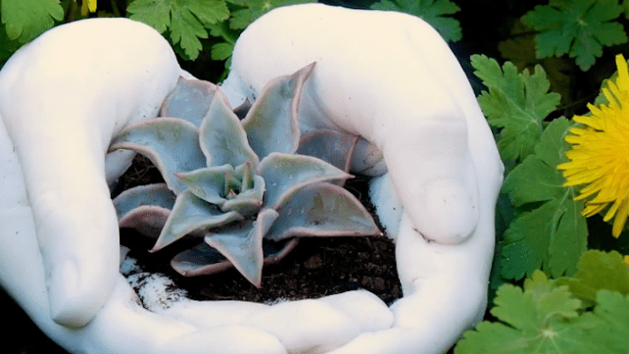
Q1. Give me the range from the camera to the echeveria rosette. Report lengths in inches.
A1. 15.9in

Q2. Now find how far the echeveria rosette located at x=238, y=178 is from the white cupped hands planter located at x=243, y=338. Report lengths in inches.
A2. 2.3in

Q3. What's the camera's distance to the white cupped hands planter located at x=243, y=338 (inches)?
A3. 14.4in

